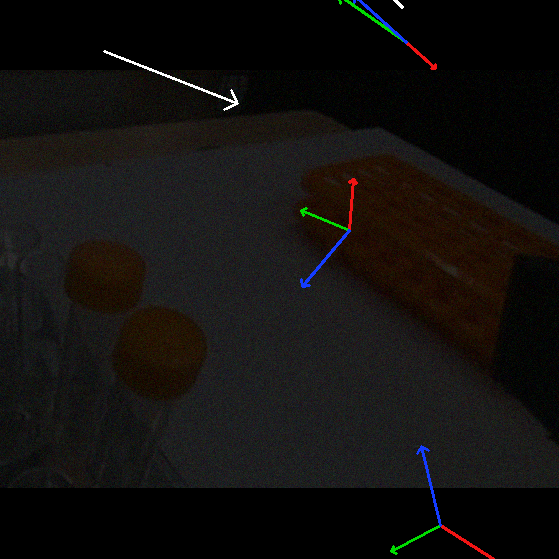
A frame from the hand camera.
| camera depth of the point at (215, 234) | 0.41 m |
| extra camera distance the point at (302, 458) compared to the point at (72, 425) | 0.12 m |
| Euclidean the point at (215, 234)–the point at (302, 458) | 0.19 m |
